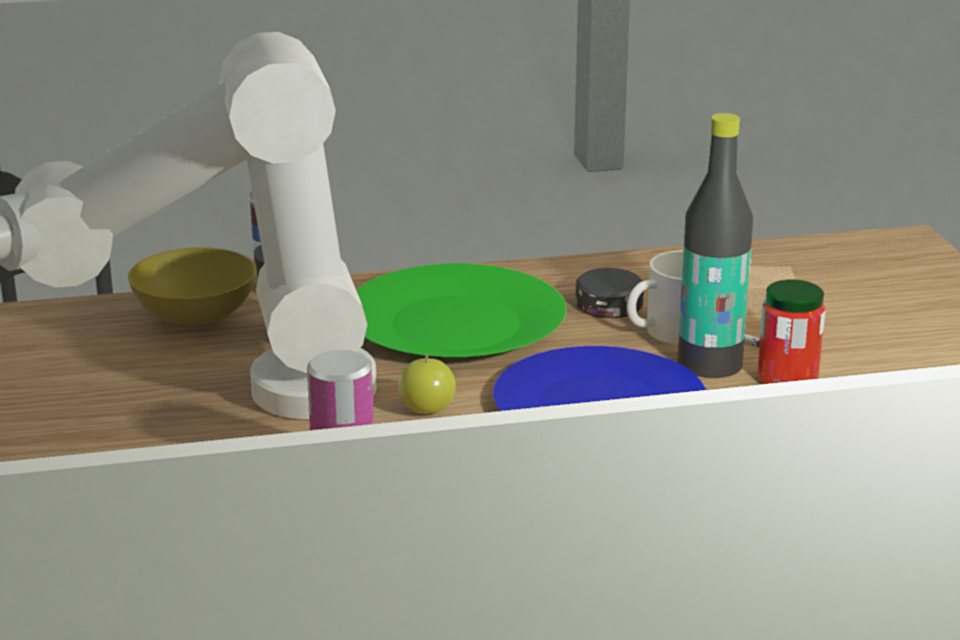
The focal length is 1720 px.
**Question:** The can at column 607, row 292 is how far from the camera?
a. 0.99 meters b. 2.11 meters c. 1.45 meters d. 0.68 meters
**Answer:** b

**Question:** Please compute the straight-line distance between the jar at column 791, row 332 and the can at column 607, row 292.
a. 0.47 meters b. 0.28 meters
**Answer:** b

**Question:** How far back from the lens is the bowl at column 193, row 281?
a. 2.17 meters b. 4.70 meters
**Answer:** a

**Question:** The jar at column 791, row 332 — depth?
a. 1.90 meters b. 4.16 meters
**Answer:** a

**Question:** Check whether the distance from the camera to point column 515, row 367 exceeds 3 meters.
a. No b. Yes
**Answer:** a

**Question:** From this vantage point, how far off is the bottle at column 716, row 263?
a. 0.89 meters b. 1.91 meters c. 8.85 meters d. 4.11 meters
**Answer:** b

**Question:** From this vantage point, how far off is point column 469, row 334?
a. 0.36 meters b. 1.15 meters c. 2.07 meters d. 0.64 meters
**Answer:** c

